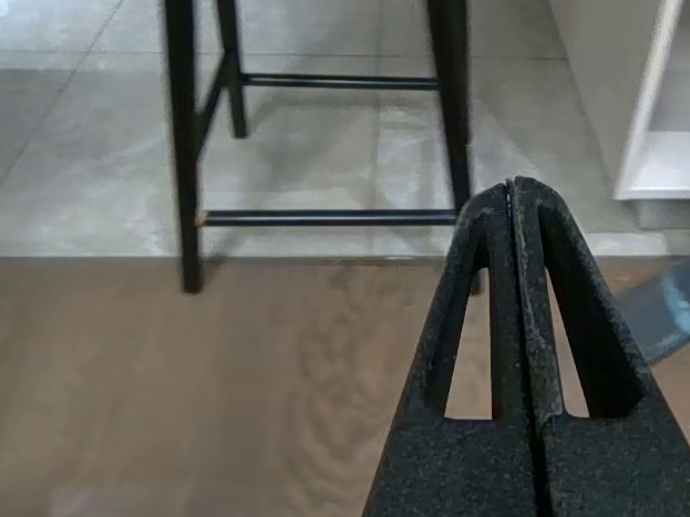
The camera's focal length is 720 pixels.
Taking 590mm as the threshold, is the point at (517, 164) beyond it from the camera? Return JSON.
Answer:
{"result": true}
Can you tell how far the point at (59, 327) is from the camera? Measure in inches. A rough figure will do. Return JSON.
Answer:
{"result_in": 41}
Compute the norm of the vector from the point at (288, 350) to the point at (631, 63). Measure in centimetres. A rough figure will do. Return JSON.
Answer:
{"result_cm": 60}
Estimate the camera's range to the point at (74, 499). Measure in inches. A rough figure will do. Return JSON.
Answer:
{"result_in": 34}
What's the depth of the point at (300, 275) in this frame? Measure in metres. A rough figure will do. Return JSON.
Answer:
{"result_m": 1.08}
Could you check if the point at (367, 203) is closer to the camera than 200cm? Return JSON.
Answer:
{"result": true}
